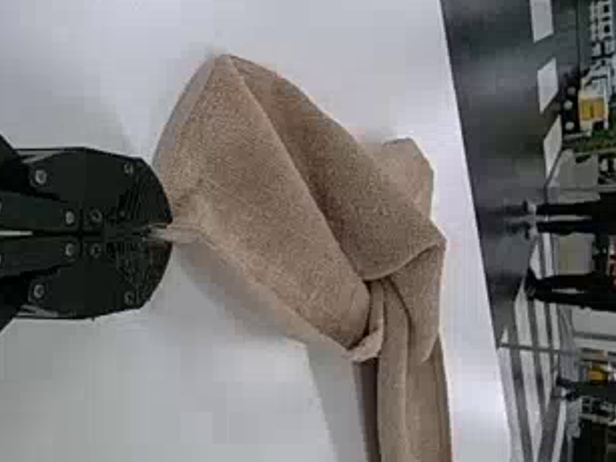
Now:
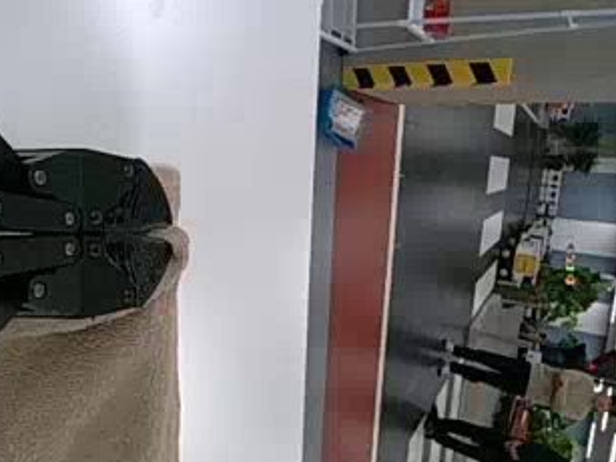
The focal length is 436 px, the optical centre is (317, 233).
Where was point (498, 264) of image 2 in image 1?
[562, 118]
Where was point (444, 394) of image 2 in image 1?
[536, 257]
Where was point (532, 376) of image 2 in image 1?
out of view
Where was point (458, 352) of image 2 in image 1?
[542, 210]
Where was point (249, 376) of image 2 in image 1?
[416, 83]
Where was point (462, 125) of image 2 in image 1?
out of view
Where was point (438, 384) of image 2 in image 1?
[528, 248]
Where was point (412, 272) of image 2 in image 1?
[478, 135]
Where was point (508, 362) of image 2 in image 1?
[599, 204]
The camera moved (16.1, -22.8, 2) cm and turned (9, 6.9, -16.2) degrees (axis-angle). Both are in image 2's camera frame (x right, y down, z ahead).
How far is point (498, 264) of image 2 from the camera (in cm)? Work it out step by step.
Same point in image 1: (562, 118)
Lens distortion: small
Corrected for the turn = (562, 118) rotated by (-9, -6.9, 16.2) degrees = (505, 252)
Shift in y = 252 - 264 = -12 px
Pixels from centre = 252 - 233 = 19 px
Depth = (focal length * move down - pixels from centre * move ahead) / shift = (436 * (-22.8) - 19 * 2) / (-12) = (-9940.8 - 38) / (-12) = -9978.8 / (-12) = 831.6 cm
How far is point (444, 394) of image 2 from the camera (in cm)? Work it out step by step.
Same point in image 1: (536, 257)
Lens distortion: small
Corrected for the turn = (536, 257) rotated by (-9, -6.9, 16.2) degrees = (456, 376)
Shift in y = 376 - 394 = -18 px
Pixels from centre = 376 - 233 = 143 px
Depth = (focal length * move down - pixels from centre * move ahead) / shift = (436 * (-22.8) - 143 * 2) / (-18) = (-9940.8 - 286) / (-18) = -10226.8 / (-18) = 568.2 cm
